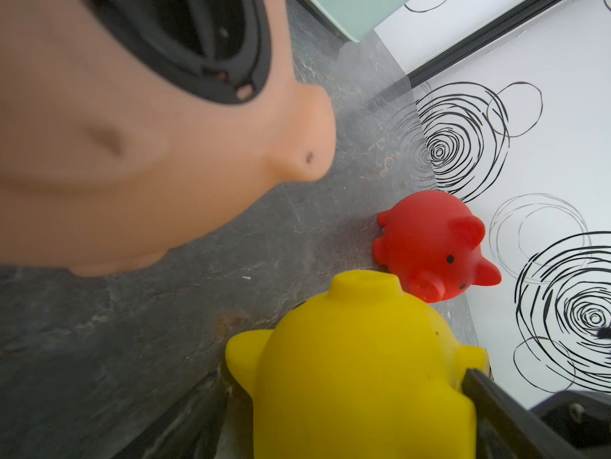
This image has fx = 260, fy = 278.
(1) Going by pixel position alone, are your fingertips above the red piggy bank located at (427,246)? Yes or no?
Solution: No.
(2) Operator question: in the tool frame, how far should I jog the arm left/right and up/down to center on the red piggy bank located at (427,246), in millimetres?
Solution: 80 millimetres right, then 33 millimetres down.
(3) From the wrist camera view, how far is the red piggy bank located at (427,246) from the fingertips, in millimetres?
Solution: Approximately 172 millimetres.
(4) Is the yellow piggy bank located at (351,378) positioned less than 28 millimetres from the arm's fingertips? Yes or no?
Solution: Yes.
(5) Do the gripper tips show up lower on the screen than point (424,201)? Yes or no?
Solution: Yes.
